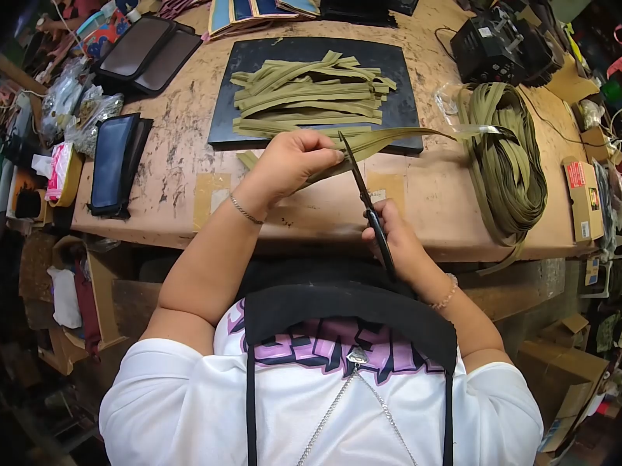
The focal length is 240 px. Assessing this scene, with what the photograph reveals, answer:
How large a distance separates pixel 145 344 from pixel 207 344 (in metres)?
0.074

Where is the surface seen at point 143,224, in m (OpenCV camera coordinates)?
(-0.347, -0.016, 0.406)

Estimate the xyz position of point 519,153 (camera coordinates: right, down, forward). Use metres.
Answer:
(0.409, -0.156, 0.315)

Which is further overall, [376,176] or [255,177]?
[376,176]

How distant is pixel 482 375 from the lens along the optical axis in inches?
7.43

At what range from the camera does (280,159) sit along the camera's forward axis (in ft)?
0.833

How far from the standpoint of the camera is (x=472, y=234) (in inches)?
16.05

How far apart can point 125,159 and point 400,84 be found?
0.612 meters

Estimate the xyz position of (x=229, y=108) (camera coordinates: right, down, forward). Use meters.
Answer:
(-0.158, -0.239, 0.398)

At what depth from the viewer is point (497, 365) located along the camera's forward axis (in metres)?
0.195

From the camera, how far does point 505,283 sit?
0.614m

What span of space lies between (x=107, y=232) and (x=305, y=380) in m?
0.547

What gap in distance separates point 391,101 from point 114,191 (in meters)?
0.605

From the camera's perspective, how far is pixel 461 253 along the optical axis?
419 mm

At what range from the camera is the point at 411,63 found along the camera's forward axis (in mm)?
440

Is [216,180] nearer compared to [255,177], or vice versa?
[255,177]

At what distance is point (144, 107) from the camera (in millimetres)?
428

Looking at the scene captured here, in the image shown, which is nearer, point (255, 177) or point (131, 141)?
point (255, 177)

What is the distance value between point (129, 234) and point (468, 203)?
2.466 feet

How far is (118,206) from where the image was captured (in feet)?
1.237

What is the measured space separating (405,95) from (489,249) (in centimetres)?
37.2
